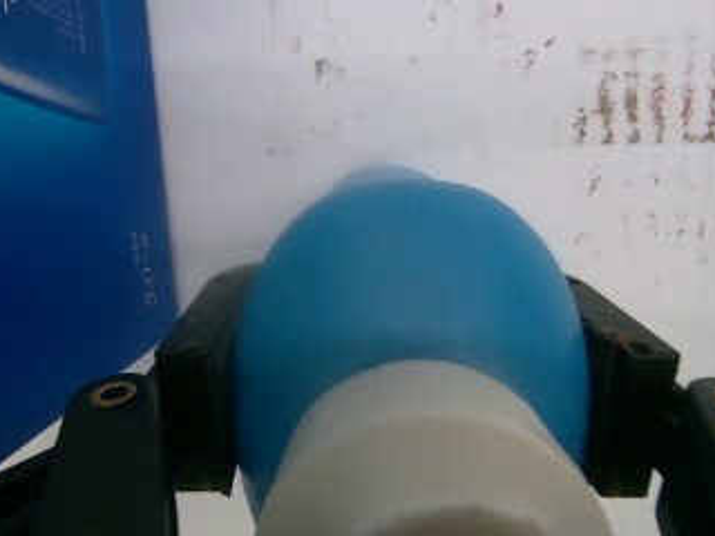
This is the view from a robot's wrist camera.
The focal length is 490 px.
| the open-topped box @ column 3, row 224 observed depth | 0.119 meters |
| camera-to-surface at column 530, row 197 distance | 0.217 meters |
| the white cap @ column 427, row 456 distance to camera | 0.050 meters |
| spatial distance the open-topped box @ column 3, row 224 to the white cap @ column 427, row 456 | 0.123 meters |
| range to the surface at column 700, row 416 | 0.067 meters |
| the surface at column 48, row 175 depth value | 0.136 meters |
| the surface at column 137, row 217 distance to camera | 0.188 meters |
